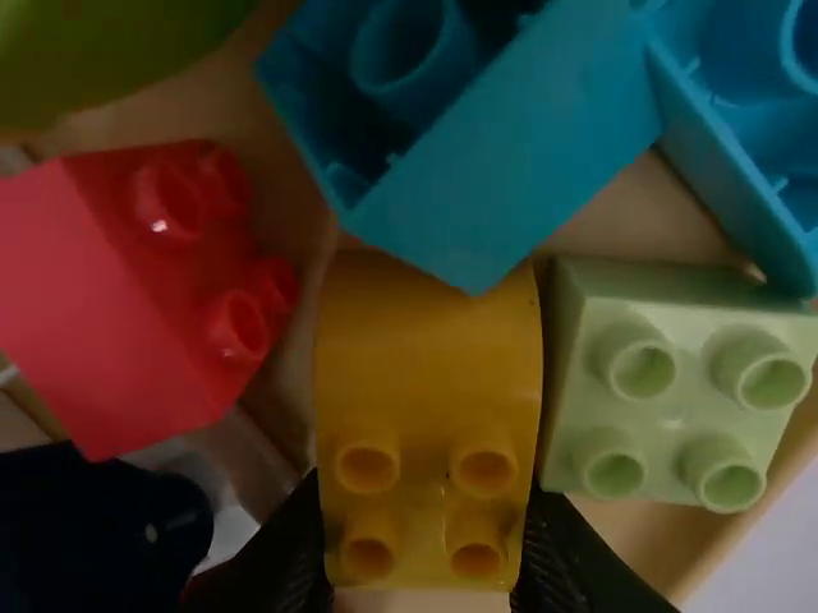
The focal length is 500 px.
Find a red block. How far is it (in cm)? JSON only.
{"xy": [142, 282], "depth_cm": 5.1}
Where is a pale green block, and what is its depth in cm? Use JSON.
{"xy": [678, 385], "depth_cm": 6.5}
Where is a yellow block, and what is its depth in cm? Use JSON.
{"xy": [428, 409], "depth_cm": 6.4}
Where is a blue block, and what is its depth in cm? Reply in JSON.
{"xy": [524, 153], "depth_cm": 5.2}
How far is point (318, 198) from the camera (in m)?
0.079
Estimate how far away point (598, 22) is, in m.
0.044
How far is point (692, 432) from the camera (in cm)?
6.7
